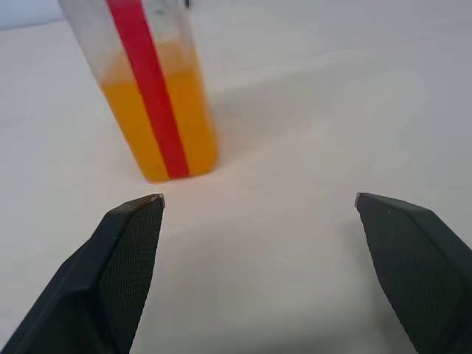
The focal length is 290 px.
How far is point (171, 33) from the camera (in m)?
0.114
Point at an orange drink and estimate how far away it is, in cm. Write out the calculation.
Pixel: (161, 122)
Endpoints: (103, 93), (199, 70)
Apparent size = √((199 − 103)² + (93 − 70)²) = 99 px
Real size ≈ 4.3 cm
Distance = focal length × real size ÷ apparent size = 290 × 4.3 ÷ 99 = 12.6 cm
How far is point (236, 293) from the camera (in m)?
0.100
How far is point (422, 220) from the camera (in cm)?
7.2
